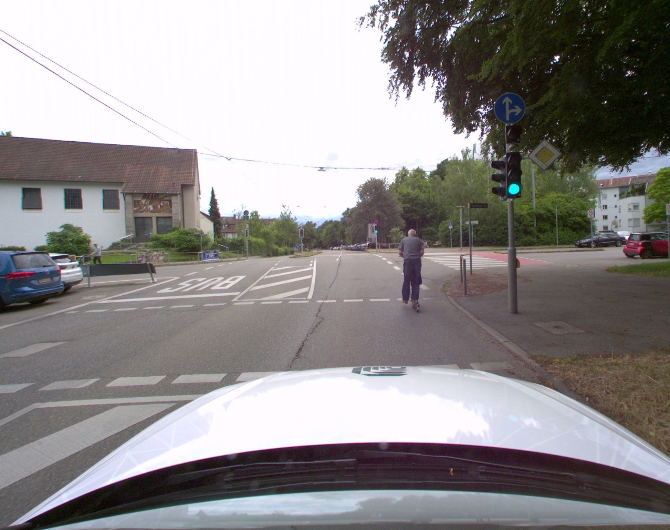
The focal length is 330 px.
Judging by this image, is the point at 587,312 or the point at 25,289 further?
the point at 25,289

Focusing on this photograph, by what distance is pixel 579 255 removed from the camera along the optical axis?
20194 mm

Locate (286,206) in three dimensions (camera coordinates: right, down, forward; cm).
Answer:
(-791, -1002, 5806)

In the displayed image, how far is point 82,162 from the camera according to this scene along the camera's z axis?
41138 mm

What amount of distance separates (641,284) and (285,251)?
48633 mm

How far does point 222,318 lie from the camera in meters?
7.37

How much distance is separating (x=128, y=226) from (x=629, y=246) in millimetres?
44669

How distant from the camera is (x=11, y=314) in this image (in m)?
9.63

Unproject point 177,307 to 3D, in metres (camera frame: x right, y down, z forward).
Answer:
(-3.85, 1.00, 8.98)

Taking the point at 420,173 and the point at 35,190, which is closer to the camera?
the point at 35,190

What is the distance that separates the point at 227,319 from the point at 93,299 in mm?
6488

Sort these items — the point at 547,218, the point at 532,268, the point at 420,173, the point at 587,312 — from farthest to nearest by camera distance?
the point at 420,173
the point at 547,218
the point at 532,268
the point at 587,312

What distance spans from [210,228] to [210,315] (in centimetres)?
6891

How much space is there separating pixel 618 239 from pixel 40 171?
58985mm

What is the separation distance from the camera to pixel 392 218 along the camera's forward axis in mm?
45638

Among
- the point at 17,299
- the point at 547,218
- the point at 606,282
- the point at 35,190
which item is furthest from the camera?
the point at 35,190

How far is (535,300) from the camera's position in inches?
281

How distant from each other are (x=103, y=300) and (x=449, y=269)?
13226 millimetres

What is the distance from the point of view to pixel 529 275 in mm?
11725

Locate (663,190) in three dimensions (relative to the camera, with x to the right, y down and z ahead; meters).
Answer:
(47.66, -10.57, 42.25)

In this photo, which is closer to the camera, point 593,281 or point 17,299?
point 593,281

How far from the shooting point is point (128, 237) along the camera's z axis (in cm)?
3857

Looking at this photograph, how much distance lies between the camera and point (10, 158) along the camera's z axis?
3930cm
